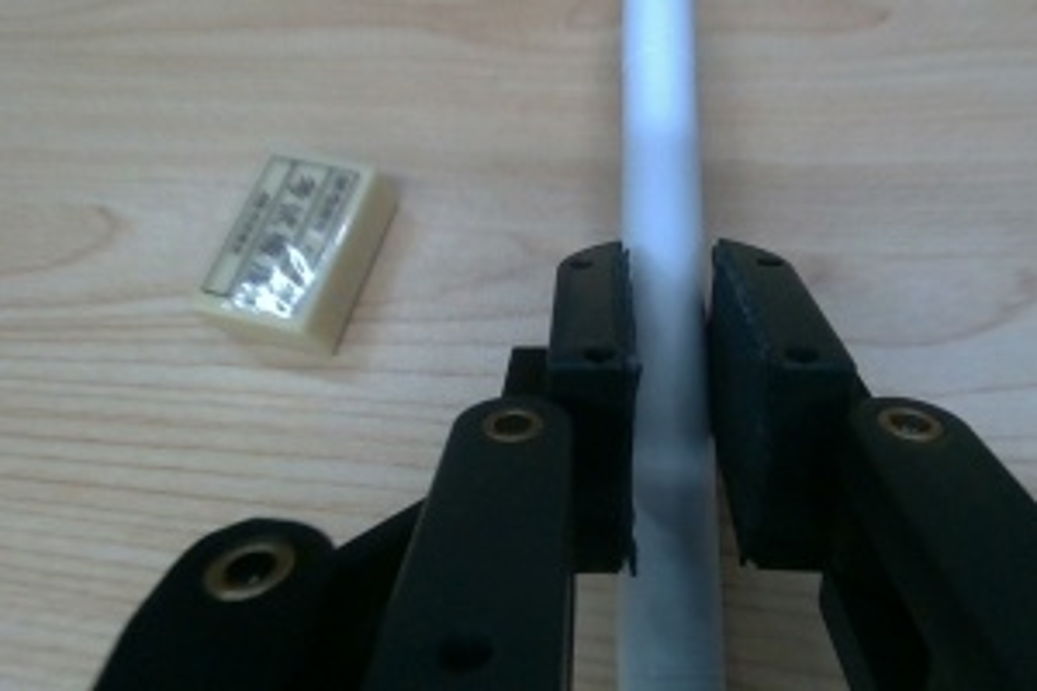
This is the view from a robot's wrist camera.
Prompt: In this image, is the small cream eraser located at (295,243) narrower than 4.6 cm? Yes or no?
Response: yes

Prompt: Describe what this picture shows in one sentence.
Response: A black two-fingered gripper is positioned around a long whitish rod-like object above a light wood-grain surface, with a small cream eraser lying to the left.

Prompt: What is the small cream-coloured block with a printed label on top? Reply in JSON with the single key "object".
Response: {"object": "eraser"}

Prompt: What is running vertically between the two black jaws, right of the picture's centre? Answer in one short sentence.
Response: It is a long, pale, whitish rod or strip.

